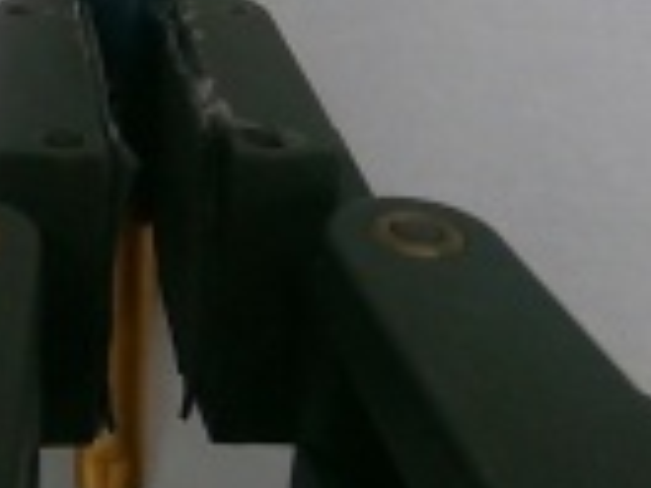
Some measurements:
Question: Pixel (609, 91) — depth? Roughly is fine.
Answer: Roughly 11 centimetres.

Question: Tell me the distance from the viewpoint to pixel (648, 22). Roughly is fine.
Answer: 11 centimetres, roughly.

Question: Is pixel (475, 71) in front of pixel (244, 386), as seen from the camera? Write 1 for yes and 0 for no.
Answer: 0

Question: camera to pixel (609, 179) distance pls
Roughly is fine.
Answer: Pixel (609, 179) sits about 12 centimetres away.

Question: How far into the scene is pixel (609, 470), counting from the camera? Roughly is fine.
Answer: It's roughly 6 centimetres from the lens.

